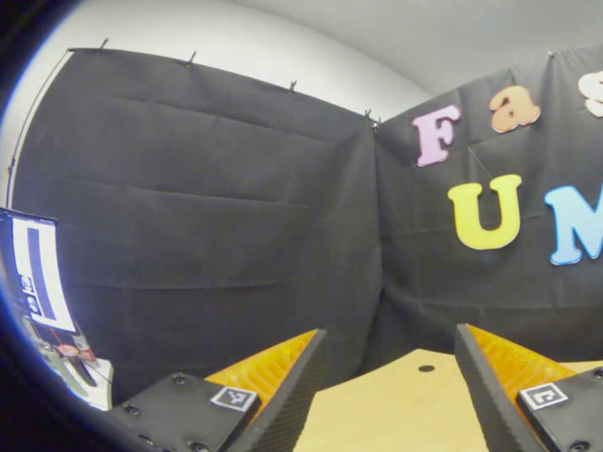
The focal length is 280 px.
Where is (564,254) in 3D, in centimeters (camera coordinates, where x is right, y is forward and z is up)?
(123.9, 82.6, -20.7)

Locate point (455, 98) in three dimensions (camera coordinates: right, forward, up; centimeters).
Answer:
(106.1, 150.6, 107.6)

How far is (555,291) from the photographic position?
837 millimetres

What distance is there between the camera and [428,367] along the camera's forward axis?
1010 mm

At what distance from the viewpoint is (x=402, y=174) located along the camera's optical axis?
1855 millimetres

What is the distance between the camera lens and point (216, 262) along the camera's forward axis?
1.318m

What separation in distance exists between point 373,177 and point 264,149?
928 millimetres

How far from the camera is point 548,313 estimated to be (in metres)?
0.845

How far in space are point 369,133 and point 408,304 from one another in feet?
5.186

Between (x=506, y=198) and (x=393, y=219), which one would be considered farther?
(x=393, y=219)

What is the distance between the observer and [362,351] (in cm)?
163.2

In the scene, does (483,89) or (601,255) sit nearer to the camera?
(601,255)

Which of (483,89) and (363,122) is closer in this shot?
(483,89)

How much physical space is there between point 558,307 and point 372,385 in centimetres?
100.3

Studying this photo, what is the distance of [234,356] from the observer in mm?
1239

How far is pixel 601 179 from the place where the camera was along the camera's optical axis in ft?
2.125

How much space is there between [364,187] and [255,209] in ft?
2.940
